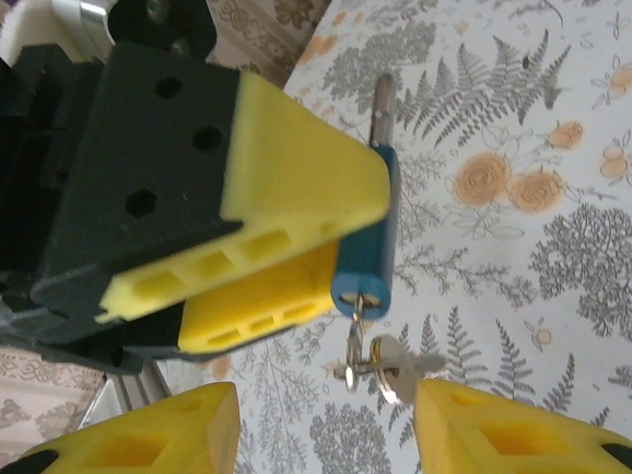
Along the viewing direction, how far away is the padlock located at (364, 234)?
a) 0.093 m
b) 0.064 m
a
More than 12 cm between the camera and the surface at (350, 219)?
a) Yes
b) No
b
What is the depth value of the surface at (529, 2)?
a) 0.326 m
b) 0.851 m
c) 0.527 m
a
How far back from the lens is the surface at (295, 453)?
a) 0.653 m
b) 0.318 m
b
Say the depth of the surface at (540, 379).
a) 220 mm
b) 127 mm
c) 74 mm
a
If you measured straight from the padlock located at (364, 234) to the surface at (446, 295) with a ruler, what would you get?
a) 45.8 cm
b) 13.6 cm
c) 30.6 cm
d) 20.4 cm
d
